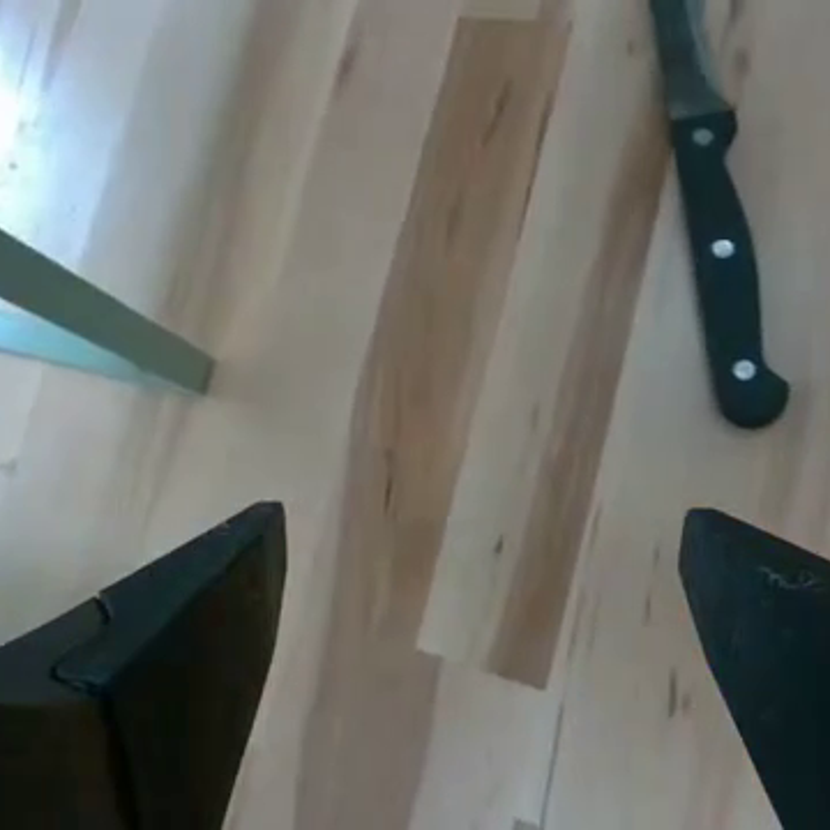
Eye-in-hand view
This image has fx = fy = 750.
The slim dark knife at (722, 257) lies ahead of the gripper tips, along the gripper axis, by 14.0 cm.
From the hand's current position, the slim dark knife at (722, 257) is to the right.
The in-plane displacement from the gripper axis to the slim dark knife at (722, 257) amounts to 8.5 cm right and 2.4 cm up.
